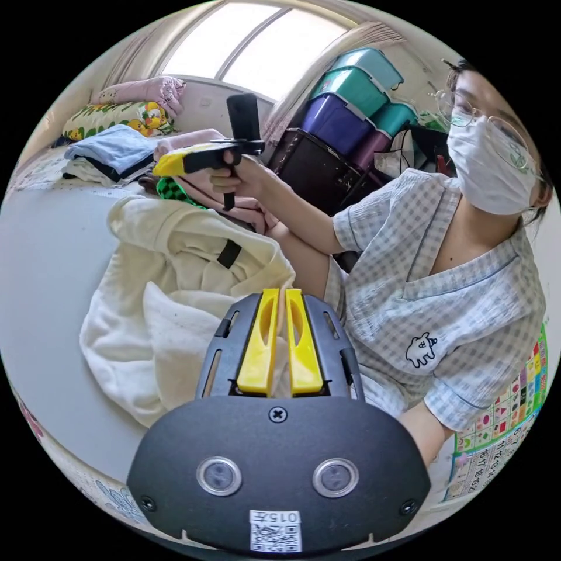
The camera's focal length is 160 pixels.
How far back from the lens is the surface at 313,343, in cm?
8.0 cm
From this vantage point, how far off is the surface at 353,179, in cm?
86.5 cm
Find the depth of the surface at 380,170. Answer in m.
0.721 m
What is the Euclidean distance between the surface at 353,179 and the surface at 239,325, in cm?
115.5 cm
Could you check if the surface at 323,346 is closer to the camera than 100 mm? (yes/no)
yes
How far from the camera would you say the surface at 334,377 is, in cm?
6.2 cm
